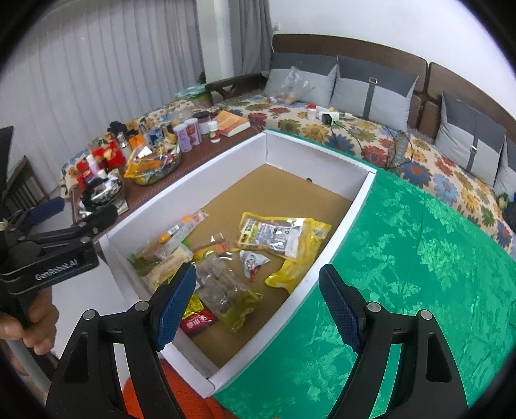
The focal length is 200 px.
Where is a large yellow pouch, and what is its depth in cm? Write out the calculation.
Location: (285, 238)
Endpoints: (240, 231), (309, 241)
Size in pixels = √((309 − 240)² + (241 − 231)²) = 70 px
Actual size ≈ 13.1 cm
Depth = focal length × actual size ÷ size in pixels = 200 × 13.1 ÷ 70 = 37.4 cm
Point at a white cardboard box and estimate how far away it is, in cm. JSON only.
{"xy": [344, 176], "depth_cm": 41.9}
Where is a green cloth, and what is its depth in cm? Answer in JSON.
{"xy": [411, 253], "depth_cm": 32.8}
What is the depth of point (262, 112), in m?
1.105
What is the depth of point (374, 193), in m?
0.460
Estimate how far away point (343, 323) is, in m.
0.075
